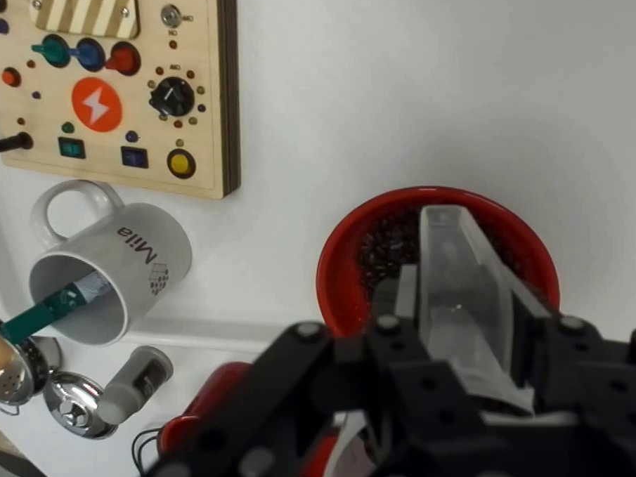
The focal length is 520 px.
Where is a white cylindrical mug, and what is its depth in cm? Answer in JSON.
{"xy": [132, 246], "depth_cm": 40.2}
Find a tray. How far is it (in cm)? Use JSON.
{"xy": [582, 106], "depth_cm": 34.7}
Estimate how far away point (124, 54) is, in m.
0.363
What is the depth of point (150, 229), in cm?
42.8
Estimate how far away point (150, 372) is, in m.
0.518
